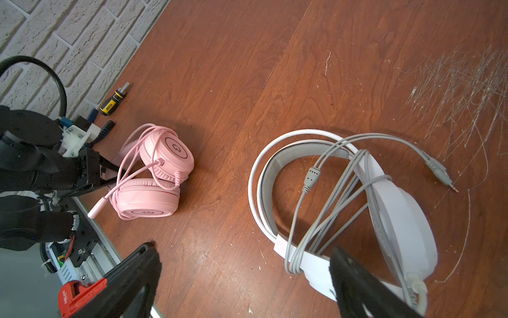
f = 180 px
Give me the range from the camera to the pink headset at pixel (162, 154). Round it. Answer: 30cm
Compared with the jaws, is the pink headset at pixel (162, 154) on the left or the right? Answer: Left
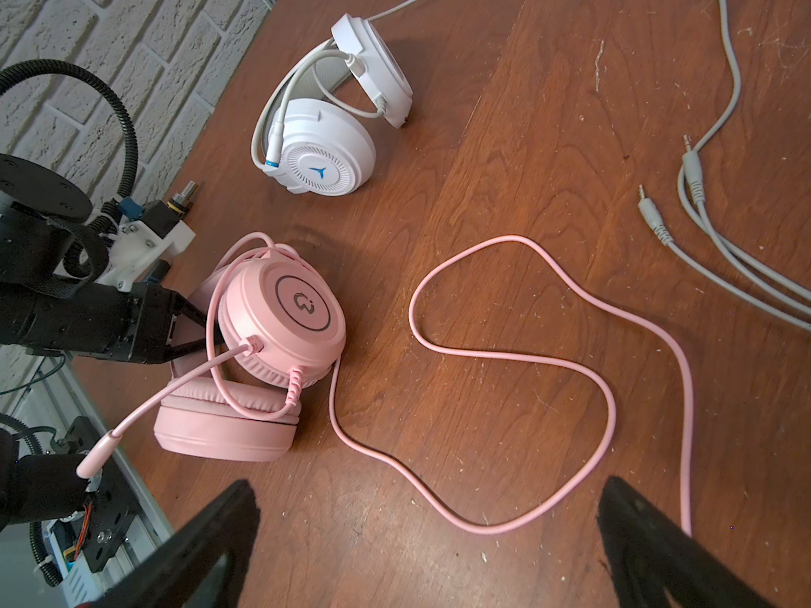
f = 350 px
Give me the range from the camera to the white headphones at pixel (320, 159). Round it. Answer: 32cm
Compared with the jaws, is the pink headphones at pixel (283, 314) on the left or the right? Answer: Left
